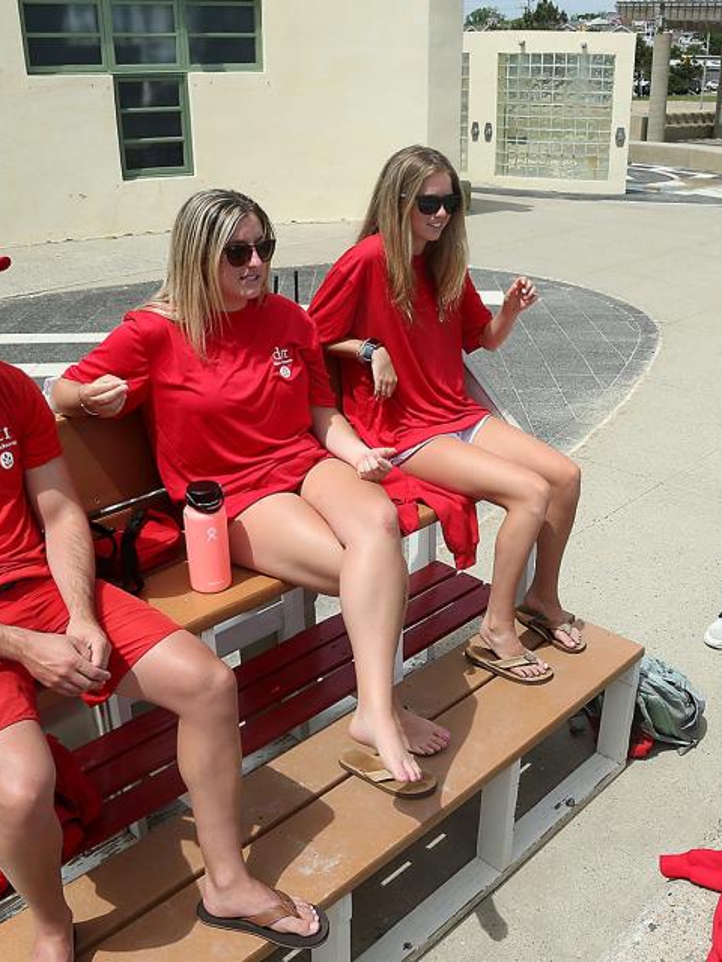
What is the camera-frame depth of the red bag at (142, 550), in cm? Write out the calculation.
Edges: (94, 545), (182, 545)
Actual size across the view ≈ 26.4 cm
Size in pixels = 182 - 94 = 88 px
Focal length ≈ 1000 px
Depth = focal length * actual size / size in pixels = 1000 * 26.4 / 88 = 300.0 cm
